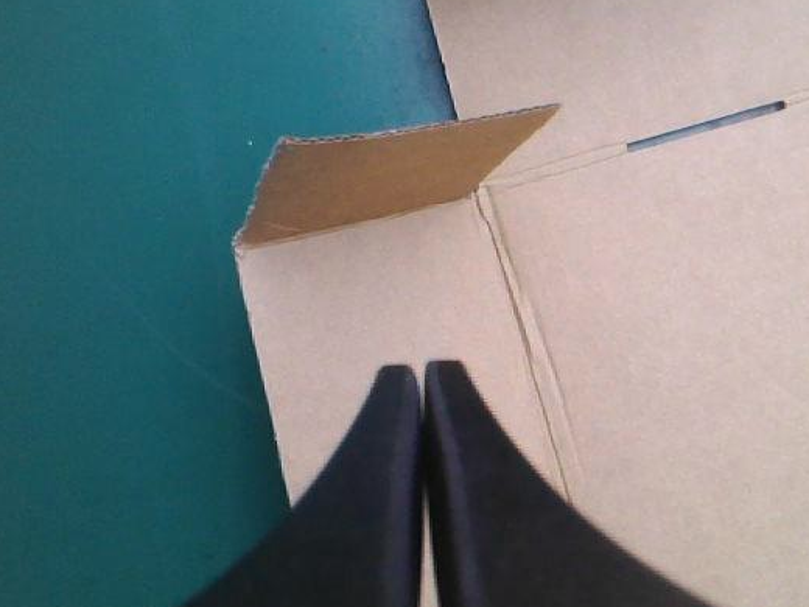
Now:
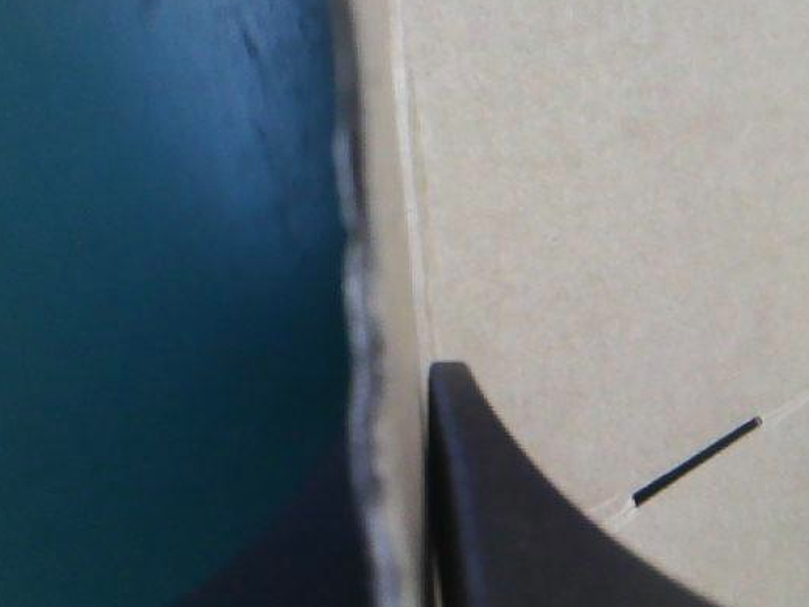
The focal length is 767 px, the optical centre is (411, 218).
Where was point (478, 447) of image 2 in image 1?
on the gripper
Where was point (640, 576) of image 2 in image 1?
on the gripper
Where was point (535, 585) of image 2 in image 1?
on the gripper
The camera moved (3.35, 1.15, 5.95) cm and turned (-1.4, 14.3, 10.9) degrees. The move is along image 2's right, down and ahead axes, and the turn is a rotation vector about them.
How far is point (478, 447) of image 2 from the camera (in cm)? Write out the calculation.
Same point in image 1: it moves with the camera, so can't triangulate
Depth ≈ 8.9 cm
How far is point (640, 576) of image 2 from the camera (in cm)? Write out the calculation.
Same point in image 1: it moves with the camera, so can't triangulate
Depth ≈ 6.4 cm
